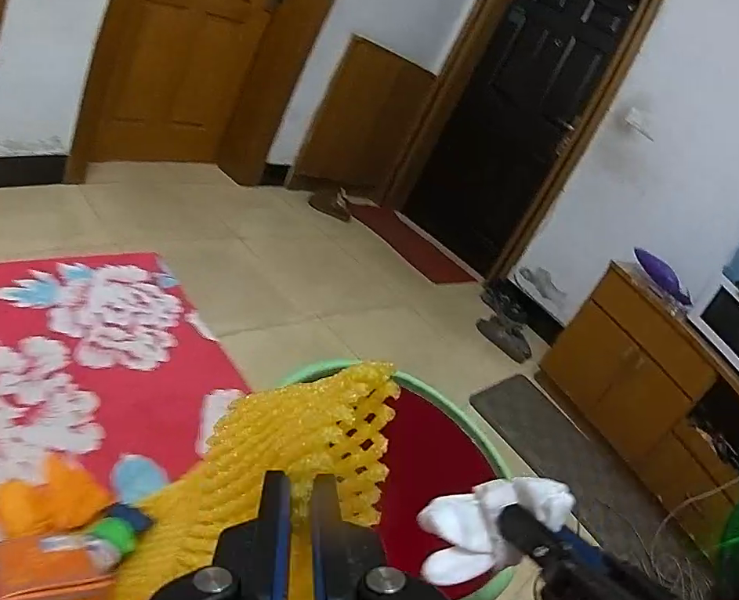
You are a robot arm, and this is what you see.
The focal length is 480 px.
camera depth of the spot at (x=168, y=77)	1.85 m
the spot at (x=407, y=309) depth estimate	1.90 m
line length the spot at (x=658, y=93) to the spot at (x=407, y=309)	1.67 m
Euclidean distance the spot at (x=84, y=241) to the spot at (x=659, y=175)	2.39 m
